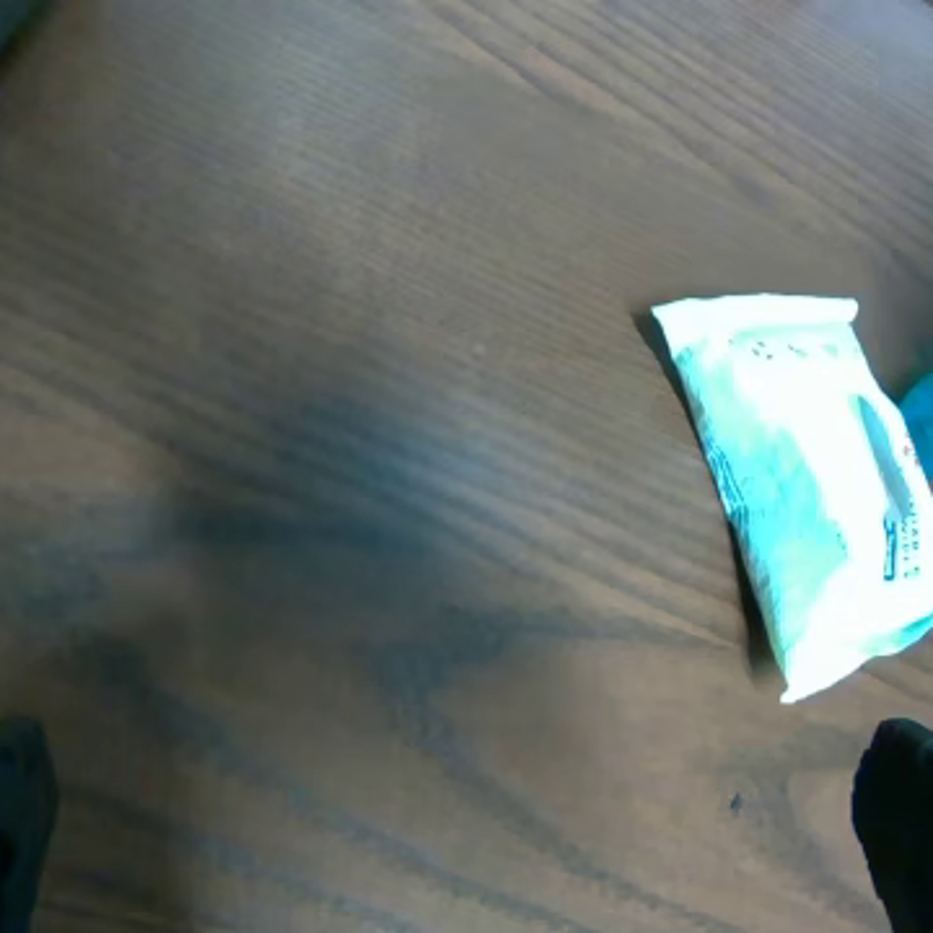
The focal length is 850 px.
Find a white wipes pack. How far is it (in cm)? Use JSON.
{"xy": [848, 561], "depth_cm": 22.8}
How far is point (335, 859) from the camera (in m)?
0.187
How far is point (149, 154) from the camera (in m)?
0.226
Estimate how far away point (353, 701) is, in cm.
19.9
